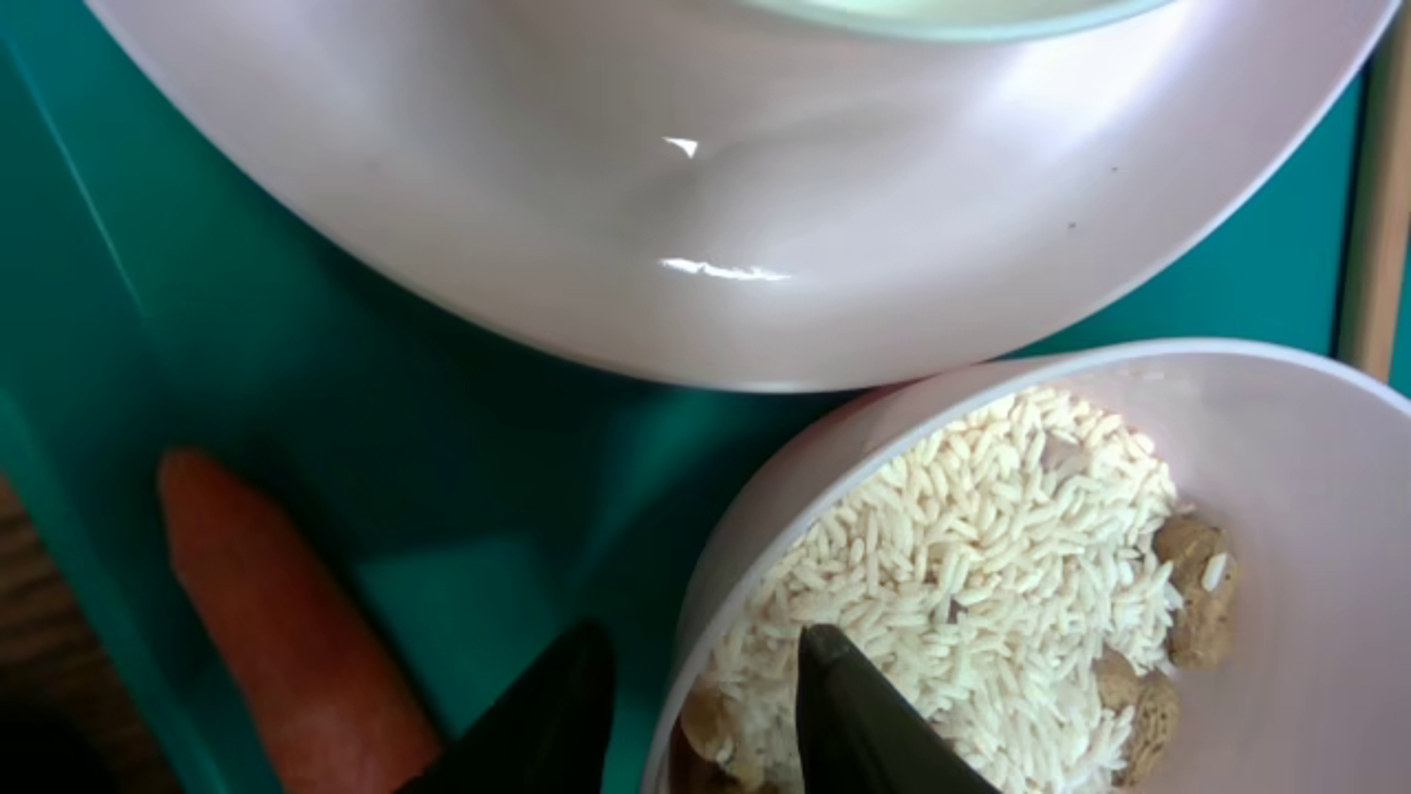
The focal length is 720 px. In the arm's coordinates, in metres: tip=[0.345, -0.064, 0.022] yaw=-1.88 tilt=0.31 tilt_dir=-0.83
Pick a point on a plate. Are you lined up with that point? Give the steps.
Plate: pixel (737, 199)
Spot straight below the gripper: (676, 567)
Error right in the picture ≈ 0.008 m
Error up in the picture ≈ 0.060 m
Picture right, in the arm's axes = (cos(yaw), sin(yaw)) = (cos(-1.88), sin(-1.88)) = (-0.304, -0.953)
Picture up, in the arm's axes = (-sin(yaw), cos(yaw)) = (0.953, -0.304)
Move = error right × picture right + error up × picture up = 0.008 × (-0.304, -0.953) + 0.060 × (0.953, -0.304) = (0.055, -0.026) m
Target = tip + move = (0.345, -0.064) + (0.055, -0.026) = (0.400, -0.090) m
Length of the move = √(0.055² + (-0.026)²) = 0.061 m
Lined up (within 0.02 m)? 0.061 ≥ 0.02, so no
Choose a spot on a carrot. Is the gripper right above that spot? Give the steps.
Carrot: pixel (349, 739)
Spot straight below the gripper: (676, 567)
Error right in the picture ≈ -0.049 m
Error up in the picture ≈ -0.016 m
Picture right, in the arm's axes = (cos(yaw), sin(yaw)) = (cos(-1.88), sin(-1.88)) = (-0.304, -0.953)
Picture up, in the arm's axes = (-sin(yaw), cos(yaw)) = (0.953, -0.304)
Move = error right × picture right + error up × picture up = -0.049 × (-0.304, -0.953) + (-0.016) × (0.953, -0.304) = (0.000, 0.052) m
Target = tip + move = (0.345, -0.064) + (0.000, 0.052) = (0.345, -0.012) m
Length of the move = √(0.000² + 0.052²) = 0.052 m
Lined up (within 0.02 m)? 0.052 ≥ 0.02, so no
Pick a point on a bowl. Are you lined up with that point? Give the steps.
Bowl: pixel (1282, 431)
Spot straight below the gripper: (676, 567)
Error right in the picture ≈ 0.084 m
Error up in the picture ≈ 0.029 m
Picture right, in the arm's axes = (cos(yaw), sin(yaw)) = (cos(-1.88), sin(-1.88)) = (-0.304, -0.953)
Picture up, in the arm's axes = (-sin(yaw), cos(yaw)) = (0.953, -0.304)
Move = error right × picture right + error up × picture up = 0.084 × (-0.304, -0.953) + 0.029 × (0.953, -0.304) = (0.002, -0.089) m
Target = tip + move = (0.345, -0.064) + (0.002, -0.089) = (0.347, -0.153) m
Length of the move = √(0.002² + (-0.089)²) = 0.089 m
Lined up (within 0.02 m)? 0.089 ≥ 0.02, so no
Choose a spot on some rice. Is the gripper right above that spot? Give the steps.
Rice: pixel (982, 570)
Spot straight below the gripper: (676, 567)
Error right in the picture ≈ 0.044 m
Error up in the picture ≈ 0.006 m
Picture right, in the arm's axes = (cos(yaw), sin(yaw)) = (cos(-1.88), sin(-1.88)) = (-0.304, -0.953)
Picture up, in the arm's axes = (-sin(yaw), cos(yaw)) = (0.953, -0.304)
Move = error right × picture right + error up × picture up = 0.044 × (-0.304, -0.953) + 0.006 × (0.953, -0.304) = (-0.008, -0.044) m
Target = tip + move = (0.345, -0.064) + (-0.008, -0.044) = (0.337, -0.108) m
Length of the move = √((-0.008)² + (-0.044)²) = 0.045 m
Lined up (within 0.02 m)? 0.045 ≥ 0.02, so no
